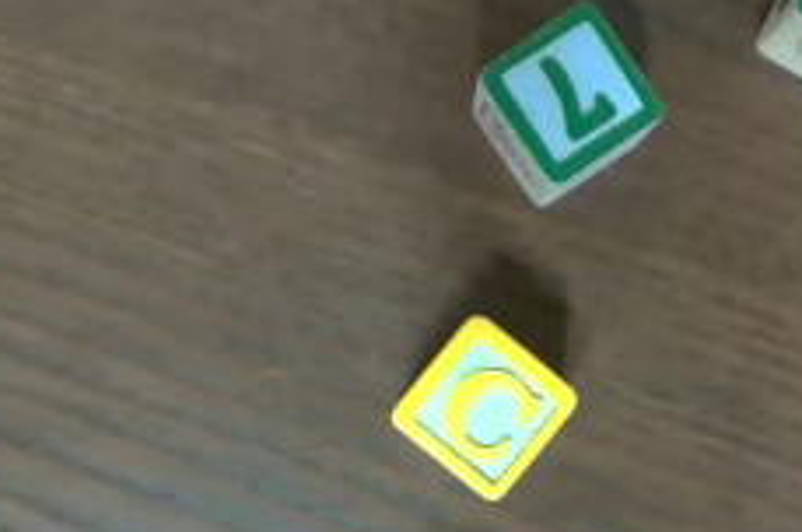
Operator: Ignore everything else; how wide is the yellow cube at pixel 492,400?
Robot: 2.8 cm.
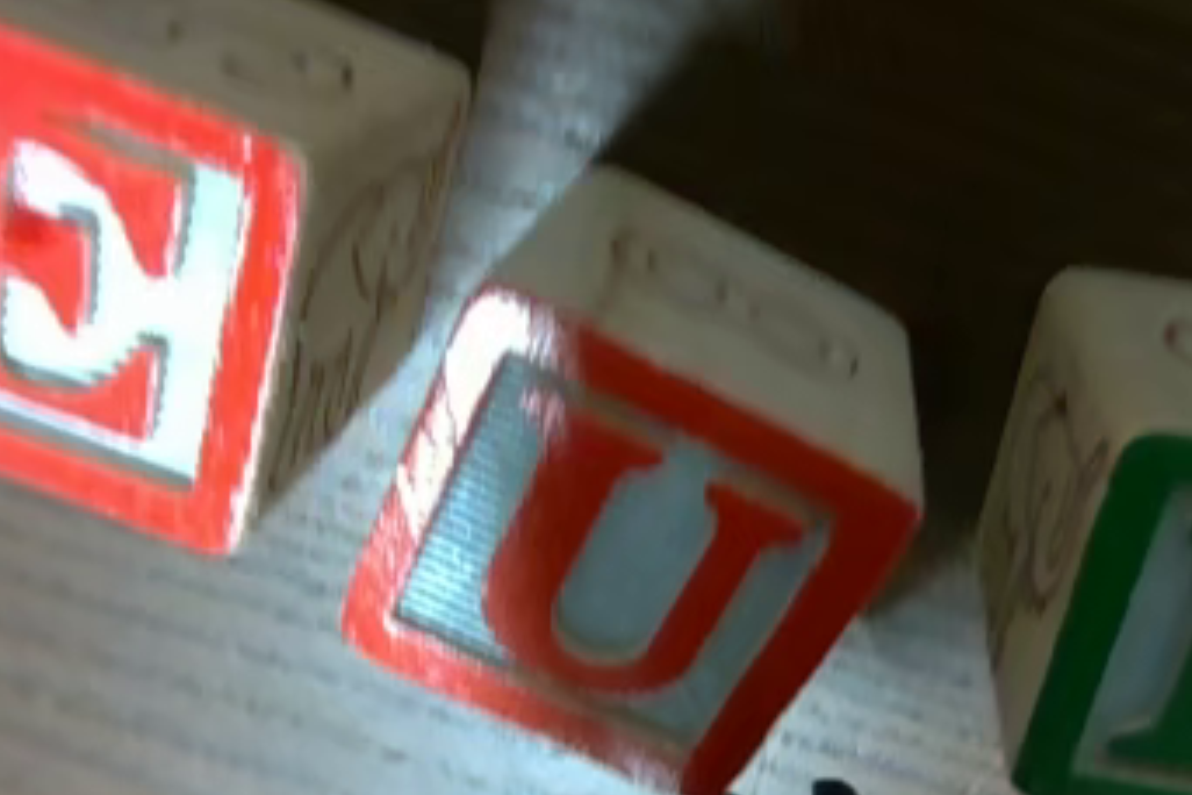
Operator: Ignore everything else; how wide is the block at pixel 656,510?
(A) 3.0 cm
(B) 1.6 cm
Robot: (A)
